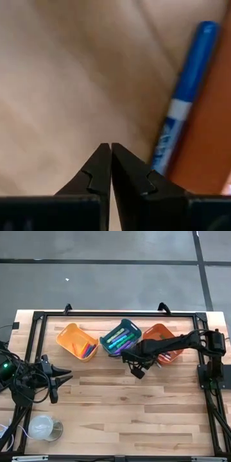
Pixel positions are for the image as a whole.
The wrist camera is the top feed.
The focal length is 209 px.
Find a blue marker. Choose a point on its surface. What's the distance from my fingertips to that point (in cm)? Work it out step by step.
Where the fingertips would meet: at (112, 151), depth ≈ 10.9 cm
Blue marker: at (185, 90), depth ≈ 13.2 cm
Forward = object depth − fingertip depth = 13.2 − 10.9 = 2.3 cm
Right of the fingertips ≈ 4.8 cm
Down from the fingertips ≈ -3.5 cm
Distance = √(forward² + right² + down²) = √(2.3² + 4.8² + (-3.5)²) = 6.4 cm
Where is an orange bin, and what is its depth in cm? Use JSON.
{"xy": [222, 96], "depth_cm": 11.4}
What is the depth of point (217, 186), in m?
0.107
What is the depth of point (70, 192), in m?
0.059
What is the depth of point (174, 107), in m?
0.136
